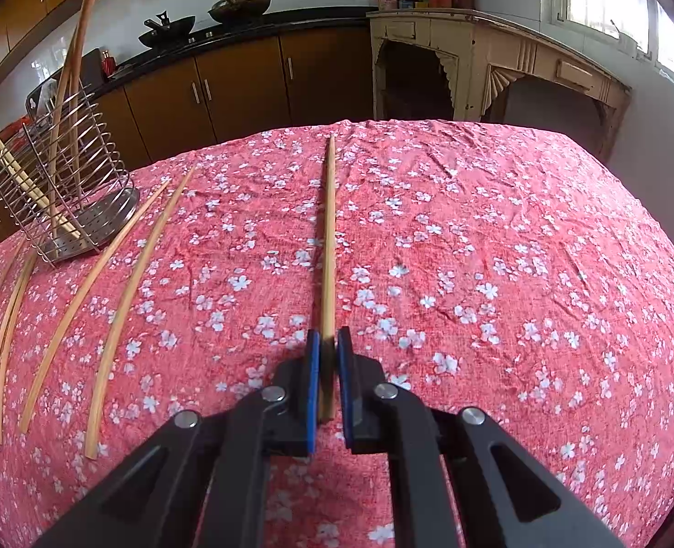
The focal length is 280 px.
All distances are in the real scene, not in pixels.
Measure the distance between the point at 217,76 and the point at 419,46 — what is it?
0.824 metres

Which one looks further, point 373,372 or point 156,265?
point 156,265

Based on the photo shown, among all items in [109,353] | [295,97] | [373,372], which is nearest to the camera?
[373,372]

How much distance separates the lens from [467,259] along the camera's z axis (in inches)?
6.10

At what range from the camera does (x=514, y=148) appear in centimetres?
26.0

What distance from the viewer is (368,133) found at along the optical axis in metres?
0.269

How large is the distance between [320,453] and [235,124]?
132.3cm

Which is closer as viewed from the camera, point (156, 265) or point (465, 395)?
point (465, 395)

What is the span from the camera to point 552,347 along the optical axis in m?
0.114

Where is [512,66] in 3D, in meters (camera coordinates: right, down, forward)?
(0.391, -0.452, 0.401)

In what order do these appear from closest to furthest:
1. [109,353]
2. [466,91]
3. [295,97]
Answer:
[109,353] < [466,91] < [295,97]

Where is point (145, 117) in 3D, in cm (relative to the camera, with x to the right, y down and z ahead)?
(-85.7, -70.8, 91.2)

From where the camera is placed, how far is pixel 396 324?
130 millimetres

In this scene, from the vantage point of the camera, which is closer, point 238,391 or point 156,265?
point 238,391

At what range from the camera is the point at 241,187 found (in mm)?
212

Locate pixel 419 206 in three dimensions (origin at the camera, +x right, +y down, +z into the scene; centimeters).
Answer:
(5.8, -4.7, 18.8)

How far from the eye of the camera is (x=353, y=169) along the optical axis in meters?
0.219

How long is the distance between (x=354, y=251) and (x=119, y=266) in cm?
17.0

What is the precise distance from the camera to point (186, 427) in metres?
0.060

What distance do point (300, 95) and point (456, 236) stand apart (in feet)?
3.928

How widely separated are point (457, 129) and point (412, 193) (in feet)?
0.543

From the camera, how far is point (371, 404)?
7.6 centimetres

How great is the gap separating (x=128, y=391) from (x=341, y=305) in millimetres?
122
